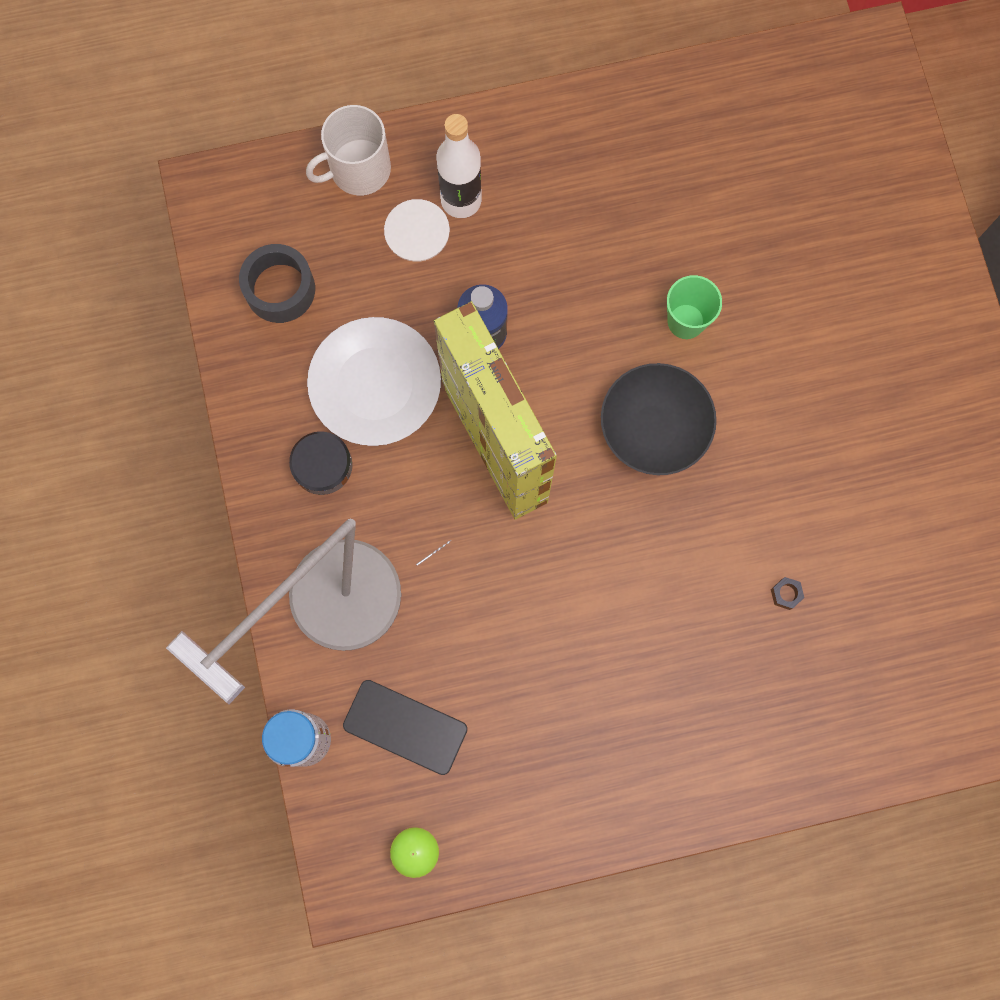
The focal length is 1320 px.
Q: Based on this photo, what's the distance between the phone at (405, 727) and the mug at (353, 144) in m?
A: Between the phone at (405, 727) and the mug at (353, 144), the distance is 0.86 meters.
Q: Would you say the surface at (256, 693) is behind the plate at (374, 381), depth-wise, from the camera's view? (yes/no)
A: yes
Q: What's the depth of the jar at (296, 738) in this frame in m?
A: The jar at (296, 738) lies at roughly 1.64 meters from the camera.
Q: Not the pixel distance, the real one: how far is the plate at (374, 381) from the jar at (296, 738) in m?
A: The 3D distance between the plate at (374, 381) and the jar at (296, 738) comes to 0.53 meters.
Q: From this vantage point, how far off is the mug at (353, 144) in m?
A: From the lens, the mug at (353, 144) is about 1.96 meters away.
